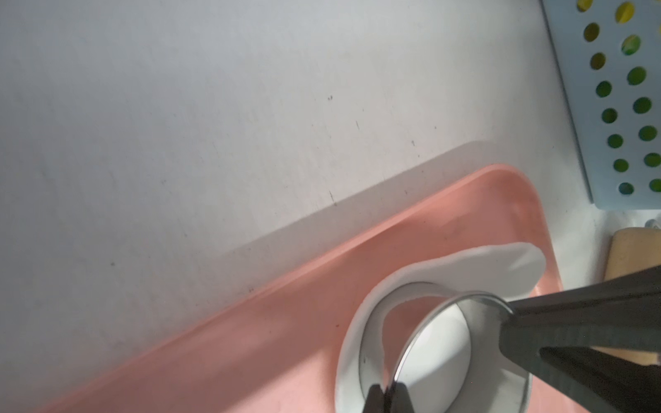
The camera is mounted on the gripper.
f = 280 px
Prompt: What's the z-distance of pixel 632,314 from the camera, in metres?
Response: Roughly 0.075 metres.

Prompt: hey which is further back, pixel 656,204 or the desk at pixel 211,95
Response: Pixel 656,204, it's more distant.

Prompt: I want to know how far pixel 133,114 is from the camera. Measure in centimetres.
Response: Estimated at 9.9 centimetres.

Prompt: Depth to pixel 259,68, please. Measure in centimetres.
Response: 11.1 centimetres from the camera.

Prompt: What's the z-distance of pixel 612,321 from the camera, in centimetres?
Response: About 7.9 centimetres.

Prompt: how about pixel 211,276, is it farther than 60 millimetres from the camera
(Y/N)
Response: Y

